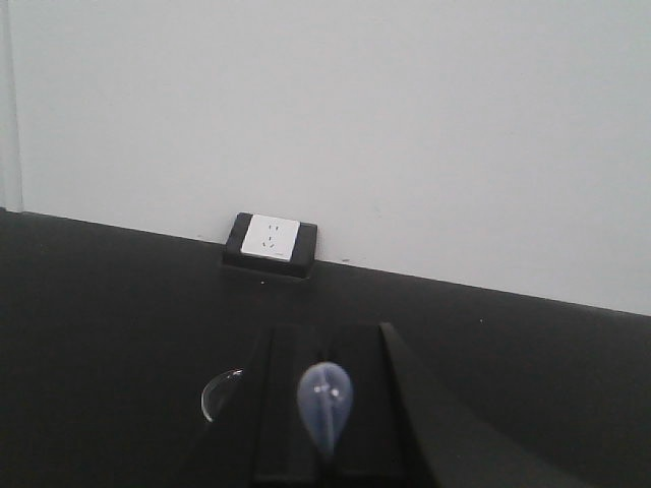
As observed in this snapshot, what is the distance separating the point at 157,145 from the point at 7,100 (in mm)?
273

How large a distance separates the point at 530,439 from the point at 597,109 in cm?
50.8

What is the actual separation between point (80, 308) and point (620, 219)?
32.01 inches

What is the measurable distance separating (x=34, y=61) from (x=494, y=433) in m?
0.982

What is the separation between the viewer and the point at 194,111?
33.22 inches

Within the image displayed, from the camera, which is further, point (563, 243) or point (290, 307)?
point (563, 243)

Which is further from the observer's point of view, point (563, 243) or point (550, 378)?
point (563, 243)

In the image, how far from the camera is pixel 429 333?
700 millimetres

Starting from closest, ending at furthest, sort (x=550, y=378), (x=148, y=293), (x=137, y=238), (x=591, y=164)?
(x=550, y=378)
(x=148, y=293)
(x=591, y=164)
(x=137, y=238)

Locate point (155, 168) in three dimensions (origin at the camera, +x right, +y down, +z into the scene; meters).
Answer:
(-0.298, -0.106, 0.885)

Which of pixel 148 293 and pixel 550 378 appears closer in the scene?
pixel 550 378

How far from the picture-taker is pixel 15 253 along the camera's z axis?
2.533 feet

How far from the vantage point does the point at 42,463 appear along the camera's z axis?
416mm

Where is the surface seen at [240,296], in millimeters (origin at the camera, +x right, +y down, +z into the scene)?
(-123, 100, 735)

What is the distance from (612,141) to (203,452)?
853mm

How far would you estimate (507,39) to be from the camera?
750 millimetres

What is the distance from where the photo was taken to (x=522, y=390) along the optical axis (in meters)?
0.601

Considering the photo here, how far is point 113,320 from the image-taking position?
0.633 meters

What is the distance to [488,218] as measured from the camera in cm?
83.6

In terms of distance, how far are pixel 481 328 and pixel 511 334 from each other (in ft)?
0.137

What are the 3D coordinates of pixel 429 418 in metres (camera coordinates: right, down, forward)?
(0.017, 0.031, 0.081)

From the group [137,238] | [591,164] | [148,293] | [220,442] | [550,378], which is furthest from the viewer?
[137,238]

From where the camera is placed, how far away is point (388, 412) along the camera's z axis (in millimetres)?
89
